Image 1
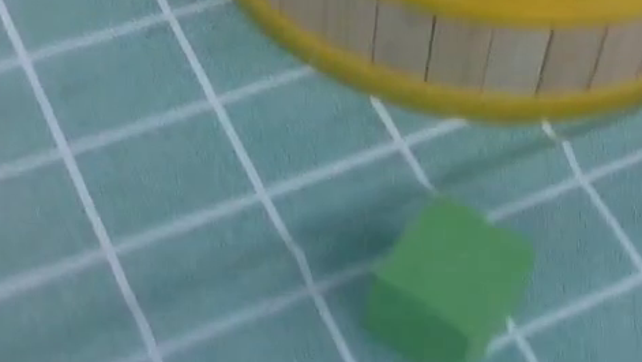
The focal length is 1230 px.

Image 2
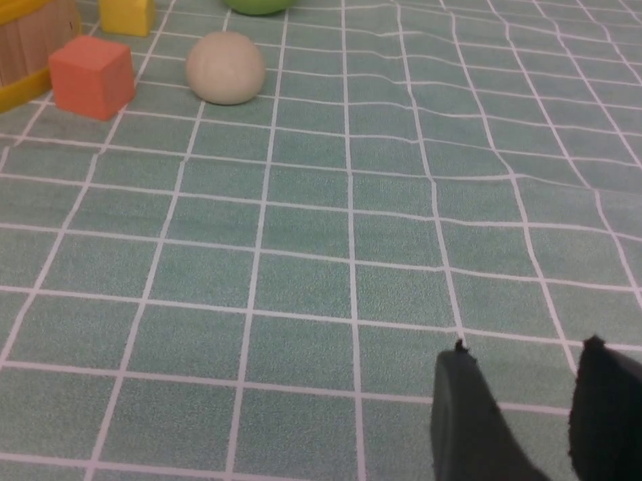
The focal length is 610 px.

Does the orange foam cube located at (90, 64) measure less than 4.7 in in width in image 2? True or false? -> true
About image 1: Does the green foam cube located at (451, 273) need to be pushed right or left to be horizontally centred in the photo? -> left
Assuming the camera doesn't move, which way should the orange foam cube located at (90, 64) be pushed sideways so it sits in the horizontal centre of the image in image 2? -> right
